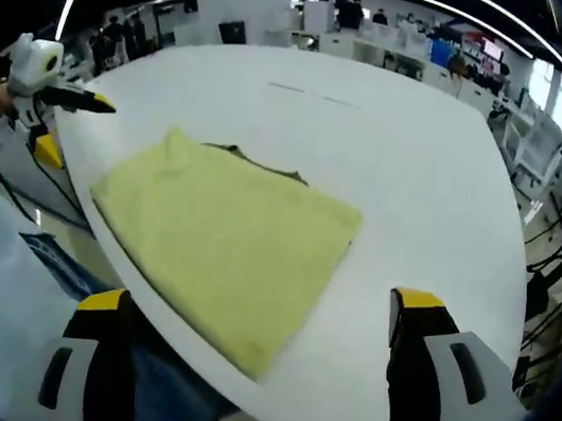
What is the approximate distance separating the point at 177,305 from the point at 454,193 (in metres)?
0.432

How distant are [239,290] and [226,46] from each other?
1.551 meters

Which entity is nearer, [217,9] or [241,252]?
[241,252]

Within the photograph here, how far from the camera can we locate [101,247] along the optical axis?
0.730 feet

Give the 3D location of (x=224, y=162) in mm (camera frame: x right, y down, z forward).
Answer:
(-88, -74, 335)

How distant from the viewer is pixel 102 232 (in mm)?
238

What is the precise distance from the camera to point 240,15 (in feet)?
6.853

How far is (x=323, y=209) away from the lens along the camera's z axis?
10.96 inches

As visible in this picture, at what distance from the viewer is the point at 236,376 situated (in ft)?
0.498

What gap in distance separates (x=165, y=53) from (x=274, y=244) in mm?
1824

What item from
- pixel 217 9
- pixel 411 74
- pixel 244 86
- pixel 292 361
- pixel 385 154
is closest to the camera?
pixel 292 361

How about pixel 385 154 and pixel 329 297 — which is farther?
pixel 385 154

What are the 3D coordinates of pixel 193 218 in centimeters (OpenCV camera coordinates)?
(-10.7, 1.1, 26.3)

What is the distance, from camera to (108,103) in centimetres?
24.5

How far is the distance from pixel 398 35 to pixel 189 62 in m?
2.028

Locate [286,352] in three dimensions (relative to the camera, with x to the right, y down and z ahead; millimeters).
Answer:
(8, 125, 170)

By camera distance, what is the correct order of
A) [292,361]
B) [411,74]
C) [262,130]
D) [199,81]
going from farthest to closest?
[411,74] > [199,81] > [262,130] > [292,361]

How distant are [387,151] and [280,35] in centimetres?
282.5

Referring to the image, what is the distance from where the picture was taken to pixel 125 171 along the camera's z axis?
322mm

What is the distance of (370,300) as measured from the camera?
20.1cm

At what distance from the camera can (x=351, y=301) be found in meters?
0.202

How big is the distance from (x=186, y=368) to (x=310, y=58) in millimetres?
1099

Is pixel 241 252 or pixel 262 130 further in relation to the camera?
pixel 262 130
